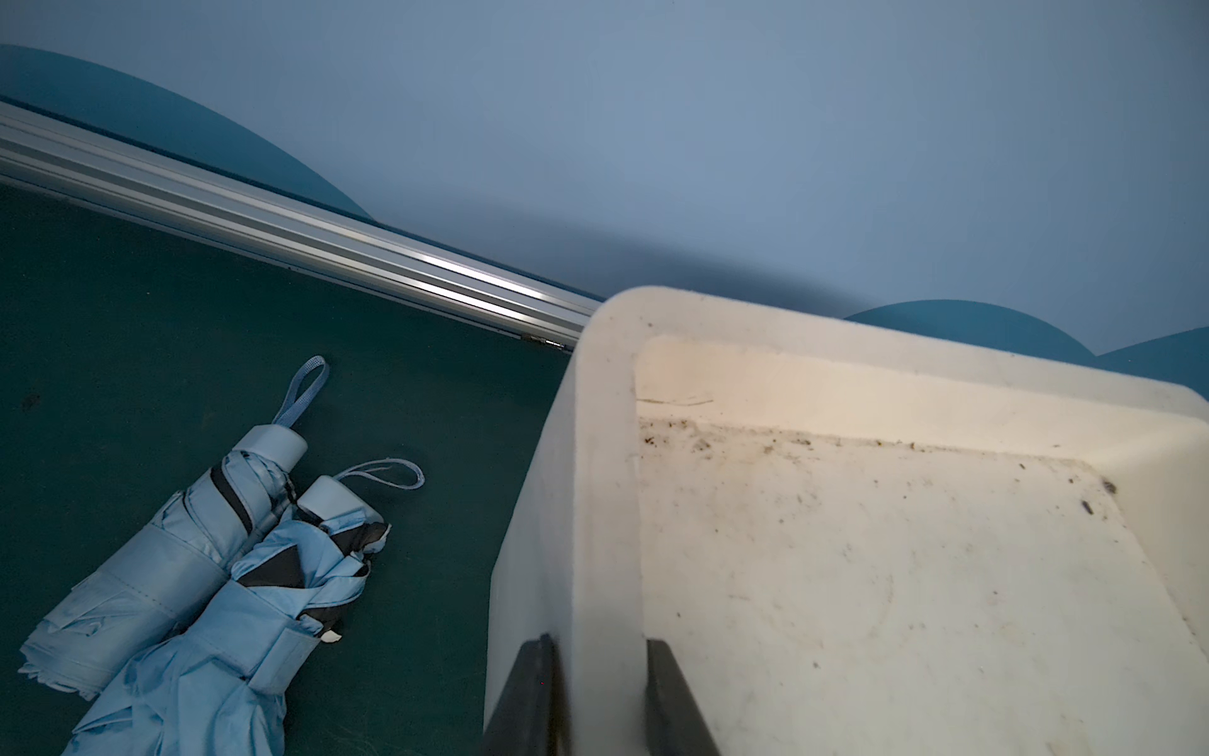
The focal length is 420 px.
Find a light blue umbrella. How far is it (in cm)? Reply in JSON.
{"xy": [145, 594], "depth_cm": 22.7}
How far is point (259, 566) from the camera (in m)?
0.249
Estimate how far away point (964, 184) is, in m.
0.275
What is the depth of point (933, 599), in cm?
13.9
